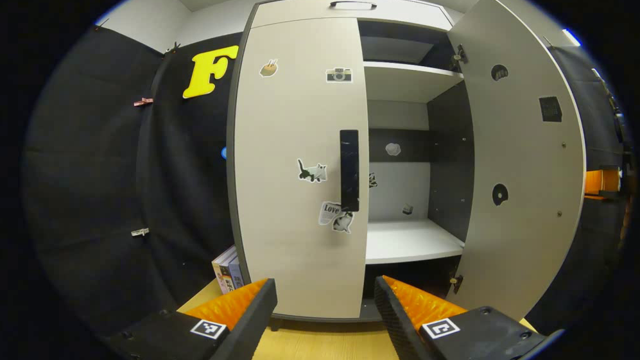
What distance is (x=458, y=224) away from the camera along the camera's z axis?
41.9 centimetres

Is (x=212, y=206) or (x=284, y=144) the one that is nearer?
(x=284, y=144)

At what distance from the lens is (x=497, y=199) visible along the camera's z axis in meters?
0.26

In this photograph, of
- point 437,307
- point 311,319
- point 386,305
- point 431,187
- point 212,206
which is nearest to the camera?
point 437,307

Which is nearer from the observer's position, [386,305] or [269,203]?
[386,305]

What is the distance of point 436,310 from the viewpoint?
0.08 metres

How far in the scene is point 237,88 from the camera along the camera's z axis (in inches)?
13.80

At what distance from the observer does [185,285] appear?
30.16 inches

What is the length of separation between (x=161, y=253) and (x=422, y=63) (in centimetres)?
138.1

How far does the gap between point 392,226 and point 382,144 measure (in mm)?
281

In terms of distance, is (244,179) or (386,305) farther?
(244,179)

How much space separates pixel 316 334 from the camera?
42.2 cm

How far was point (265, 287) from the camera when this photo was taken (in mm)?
127

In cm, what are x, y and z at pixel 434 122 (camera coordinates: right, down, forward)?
(33.8, -19.7, 51.7)

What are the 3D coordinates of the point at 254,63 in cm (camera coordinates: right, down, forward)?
(-13.5, -27.2, 34.2)

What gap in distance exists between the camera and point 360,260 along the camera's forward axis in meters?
0.36

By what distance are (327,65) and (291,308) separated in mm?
594

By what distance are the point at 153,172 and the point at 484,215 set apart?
1138 mm

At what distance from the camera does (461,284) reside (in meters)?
0.33

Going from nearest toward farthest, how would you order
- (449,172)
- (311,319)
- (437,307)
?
(437,307) < (311,319) < (449,172)

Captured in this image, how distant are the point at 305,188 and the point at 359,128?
0.490 feet

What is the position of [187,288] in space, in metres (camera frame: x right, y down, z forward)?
(-0.708, 0.640, 0.769)
